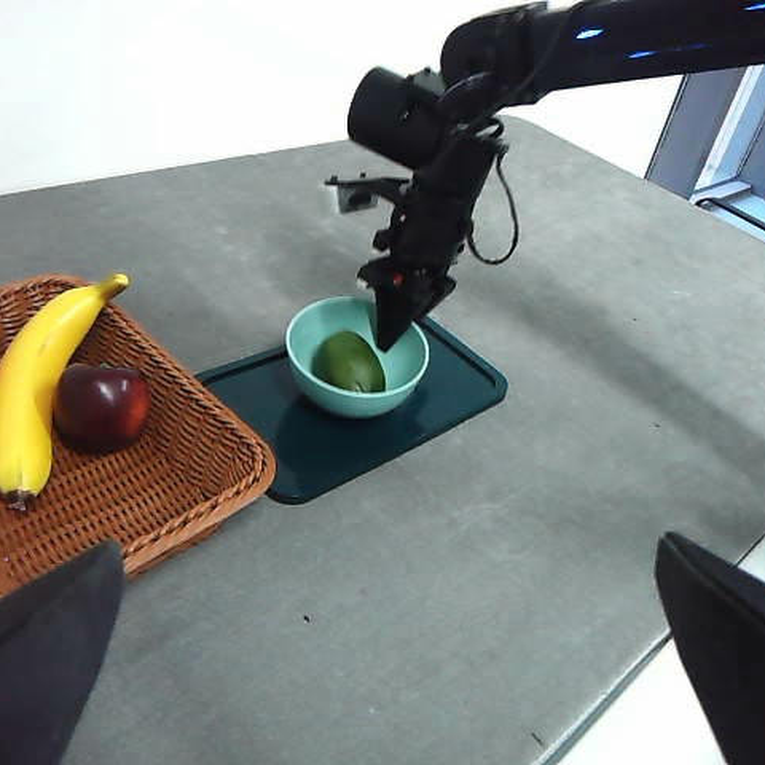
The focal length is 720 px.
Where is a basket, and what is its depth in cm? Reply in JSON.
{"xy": [176, 477], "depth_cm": 53.4}
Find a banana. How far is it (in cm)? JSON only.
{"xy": [39, 383], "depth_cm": 52.4}
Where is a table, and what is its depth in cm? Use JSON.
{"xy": [509, 526], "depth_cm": 56.3}
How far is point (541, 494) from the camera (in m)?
0.596
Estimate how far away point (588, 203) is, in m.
1.070
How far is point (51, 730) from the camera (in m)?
0.102
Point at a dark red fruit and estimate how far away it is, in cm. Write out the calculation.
Position in the image: (102, 405)
Opposite edges: (96, 452), (106, 369)
Size in pixels = √((106 − 96)² + (452 − 369)²) = 84 px
Real size ≈ 6.3 cm
Distance = focal length × real size ÷ size in pixels = 720 × 6.3 ÷ 84 = 54.0 cm
